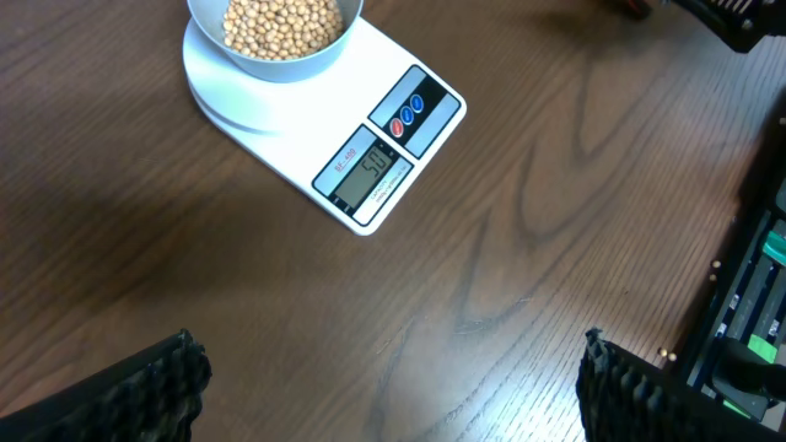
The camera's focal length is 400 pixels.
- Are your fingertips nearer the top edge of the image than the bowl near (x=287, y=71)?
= no
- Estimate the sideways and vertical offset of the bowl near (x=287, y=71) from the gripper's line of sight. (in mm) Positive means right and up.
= [-76, 43]
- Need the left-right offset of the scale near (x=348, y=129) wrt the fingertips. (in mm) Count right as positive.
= -39
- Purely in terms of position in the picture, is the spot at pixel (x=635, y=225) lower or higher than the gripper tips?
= higher
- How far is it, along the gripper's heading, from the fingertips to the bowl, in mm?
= 229
